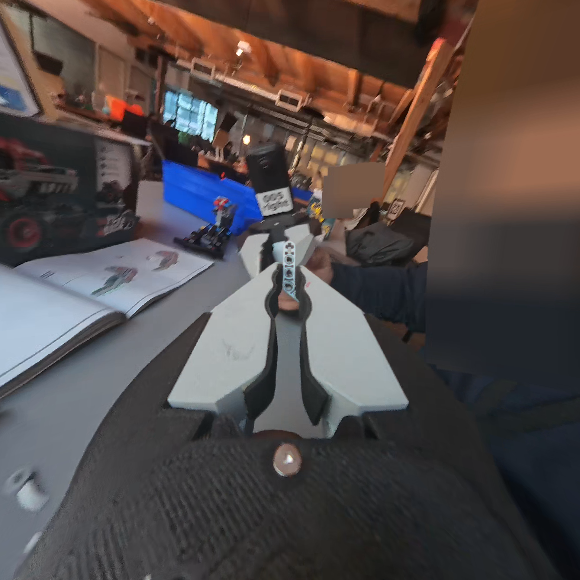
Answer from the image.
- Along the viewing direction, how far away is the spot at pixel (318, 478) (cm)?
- Roughly 4.7 cm
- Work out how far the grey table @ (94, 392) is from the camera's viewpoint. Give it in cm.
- Roughly 16.6 cm
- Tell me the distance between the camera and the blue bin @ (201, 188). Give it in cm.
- Roughly 60.8 cm
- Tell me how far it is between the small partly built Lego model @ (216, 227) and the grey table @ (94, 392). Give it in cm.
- Roughly 37.6 cm
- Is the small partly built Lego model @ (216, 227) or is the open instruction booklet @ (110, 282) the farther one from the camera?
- The small partly built Lego model
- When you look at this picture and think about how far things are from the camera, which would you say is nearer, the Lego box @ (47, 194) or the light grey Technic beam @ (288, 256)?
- The light grey Technic beam
